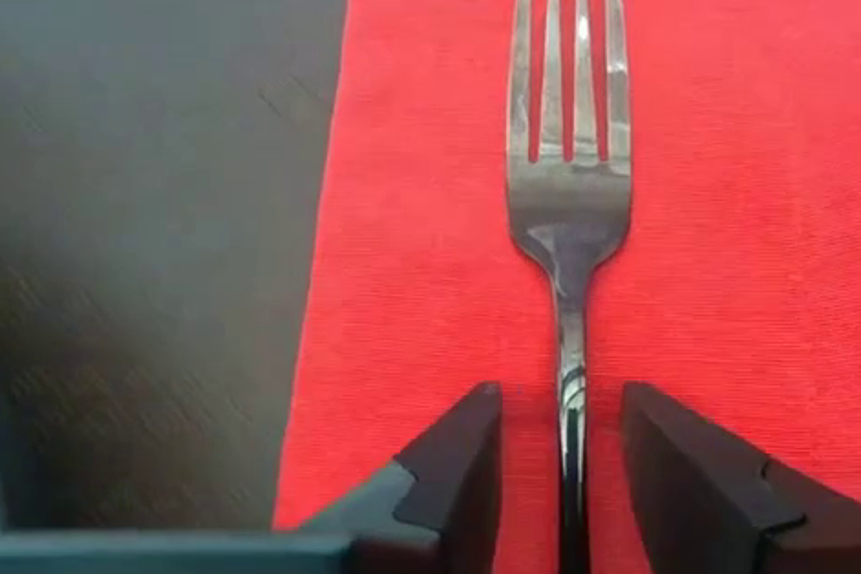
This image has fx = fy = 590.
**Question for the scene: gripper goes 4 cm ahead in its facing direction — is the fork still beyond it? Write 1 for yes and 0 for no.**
0

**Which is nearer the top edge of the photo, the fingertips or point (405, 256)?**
point (405, 256)

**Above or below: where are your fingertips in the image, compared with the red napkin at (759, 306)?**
below

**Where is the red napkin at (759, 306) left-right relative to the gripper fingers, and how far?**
3.4 cm to the right

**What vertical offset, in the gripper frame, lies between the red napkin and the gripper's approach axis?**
1.9 cm up

